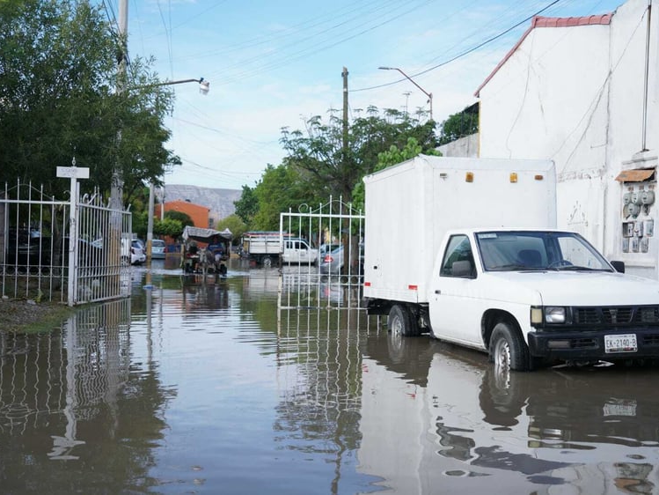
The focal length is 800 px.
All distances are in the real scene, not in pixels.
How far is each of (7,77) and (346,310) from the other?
8.84 metres

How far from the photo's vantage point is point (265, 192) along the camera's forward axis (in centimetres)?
7808

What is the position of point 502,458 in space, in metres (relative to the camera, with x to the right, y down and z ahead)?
(1.21, 1.47, 5.57)

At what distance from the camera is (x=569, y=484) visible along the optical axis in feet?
16.3

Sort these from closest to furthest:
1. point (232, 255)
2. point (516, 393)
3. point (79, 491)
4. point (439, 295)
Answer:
point (79, 491), point (516, 393), point (439, 295), point (232, 255)

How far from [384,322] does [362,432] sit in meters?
9.26

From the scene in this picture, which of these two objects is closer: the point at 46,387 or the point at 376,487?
the point at 376,487

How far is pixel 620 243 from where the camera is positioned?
16.5 meters

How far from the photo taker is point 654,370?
367 inches

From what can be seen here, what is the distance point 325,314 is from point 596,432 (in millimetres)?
11003

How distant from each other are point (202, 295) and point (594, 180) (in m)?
10.8

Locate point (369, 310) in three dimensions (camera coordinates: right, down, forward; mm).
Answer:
(699, 1086, 13817)

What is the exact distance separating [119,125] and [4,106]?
2467 millimetres

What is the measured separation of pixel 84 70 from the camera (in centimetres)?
1815

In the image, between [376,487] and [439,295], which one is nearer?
[376,487]

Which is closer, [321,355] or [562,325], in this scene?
[562,325]

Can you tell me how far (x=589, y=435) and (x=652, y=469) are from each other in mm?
957

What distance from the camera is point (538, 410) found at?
23.4 ft

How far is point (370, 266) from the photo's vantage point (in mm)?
13934

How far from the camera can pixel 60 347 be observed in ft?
36.7

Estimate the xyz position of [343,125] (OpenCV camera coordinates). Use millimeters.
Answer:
(575, -4969, 32651)

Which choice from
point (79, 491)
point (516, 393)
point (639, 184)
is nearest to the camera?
point (79, 491)

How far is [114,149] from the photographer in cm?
1840
